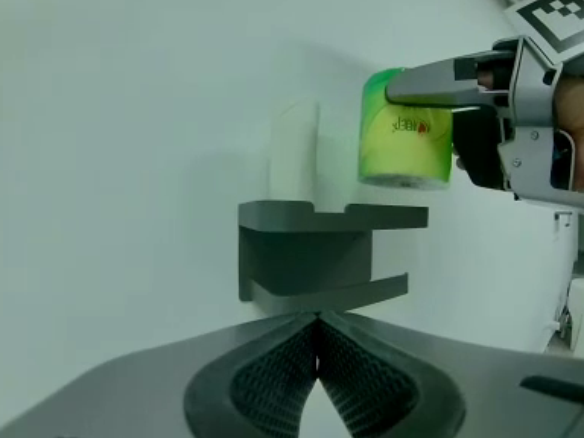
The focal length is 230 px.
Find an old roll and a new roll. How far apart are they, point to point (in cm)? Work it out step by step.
Old roll: pixel (294, 154), depth ≈ 17.7 cm
New roll: pixel (405, 131), depth ≈ 17.7 cm
Offset across the image ≈ 9.2 cm
Depth offset = 17.7 − 17.7 = 0.0 cm
Total distance = √(offset across the image² + depth offset²) = √(9.2² + 0.0²) = 9.2 cm
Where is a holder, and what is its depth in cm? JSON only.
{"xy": [321, 248], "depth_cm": 25.2}
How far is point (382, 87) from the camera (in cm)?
18.4
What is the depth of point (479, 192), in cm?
43.9
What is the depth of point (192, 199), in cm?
19.3
